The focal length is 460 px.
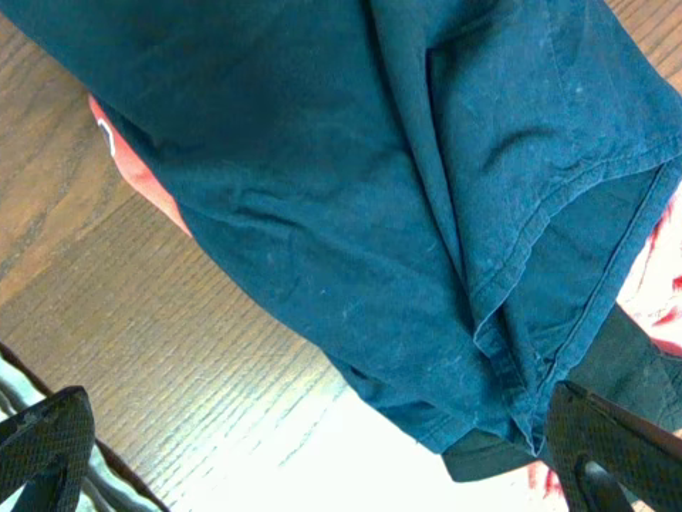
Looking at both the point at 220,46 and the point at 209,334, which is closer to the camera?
the point at 220,46

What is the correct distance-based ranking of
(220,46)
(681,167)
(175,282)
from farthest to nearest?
(681,167)
(175,282)
(220,46)

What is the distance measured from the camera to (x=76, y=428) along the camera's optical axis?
0.09 m

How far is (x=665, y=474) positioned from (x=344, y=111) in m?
0.19

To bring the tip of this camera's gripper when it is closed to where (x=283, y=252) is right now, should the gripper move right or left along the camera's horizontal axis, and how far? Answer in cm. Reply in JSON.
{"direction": "left", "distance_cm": 2.2}

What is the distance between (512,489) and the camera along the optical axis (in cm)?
27.3

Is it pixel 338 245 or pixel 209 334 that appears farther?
pixel 209 334

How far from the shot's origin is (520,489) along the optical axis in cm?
27.4

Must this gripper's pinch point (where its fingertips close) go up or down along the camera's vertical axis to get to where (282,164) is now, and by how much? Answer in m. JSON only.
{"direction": "up", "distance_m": 0.078}

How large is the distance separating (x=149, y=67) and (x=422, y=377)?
20.4 cm

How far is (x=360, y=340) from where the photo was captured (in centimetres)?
23.2

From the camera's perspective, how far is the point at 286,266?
22.2 centimetres

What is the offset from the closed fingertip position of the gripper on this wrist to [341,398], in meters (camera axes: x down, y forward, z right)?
(0.045, 0.164, 0.006)

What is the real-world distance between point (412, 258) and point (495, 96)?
0.09 m

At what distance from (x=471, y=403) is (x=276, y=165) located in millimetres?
156

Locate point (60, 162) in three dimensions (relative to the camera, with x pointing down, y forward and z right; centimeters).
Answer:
(-5.0, 23.6, -15.0)

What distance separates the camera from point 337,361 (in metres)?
0.25

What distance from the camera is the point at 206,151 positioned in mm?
214

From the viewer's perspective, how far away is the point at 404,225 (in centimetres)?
22.9

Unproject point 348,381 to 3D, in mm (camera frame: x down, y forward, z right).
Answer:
(68, 252, 4)

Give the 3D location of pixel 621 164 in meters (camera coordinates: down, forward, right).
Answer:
(-0.051, 0.263, 0.156)

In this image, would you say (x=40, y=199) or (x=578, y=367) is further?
(x=578, y=367)

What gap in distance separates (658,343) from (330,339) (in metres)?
0.20

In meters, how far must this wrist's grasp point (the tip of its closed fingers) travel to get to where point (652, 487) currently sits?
0.06

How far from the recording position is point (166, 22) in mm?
217

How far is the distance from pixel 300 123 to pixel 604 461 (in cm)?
18.4

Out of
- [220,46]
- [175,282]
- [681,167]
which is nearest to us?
[220,46]
